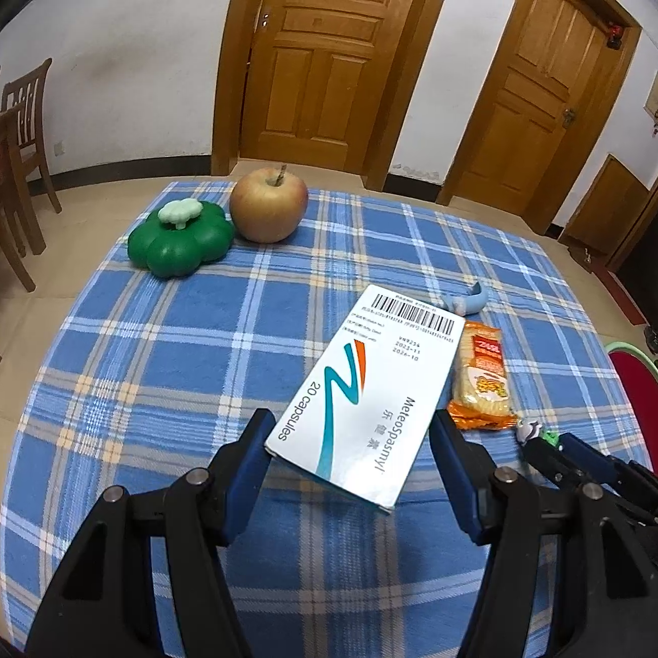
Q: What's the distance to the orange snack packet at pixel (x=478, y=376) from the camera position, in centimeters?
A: 19.1 centimeters
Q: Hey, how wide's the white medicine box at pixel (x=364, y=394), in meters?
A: 0.047 meters
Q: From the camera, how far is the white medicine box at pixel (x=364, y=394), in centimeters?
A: 10.8 centimeters
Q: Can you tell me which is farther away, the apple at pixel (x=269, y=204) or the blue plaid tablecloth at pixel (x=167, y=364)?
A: The apple
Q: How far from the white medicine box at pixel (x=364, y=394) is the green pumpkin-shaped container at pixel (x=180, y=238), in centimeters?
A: 19.8 centimeters
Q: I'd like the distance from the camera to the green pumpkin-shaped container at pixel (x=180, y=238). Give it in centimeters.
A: 20.8 centimeters
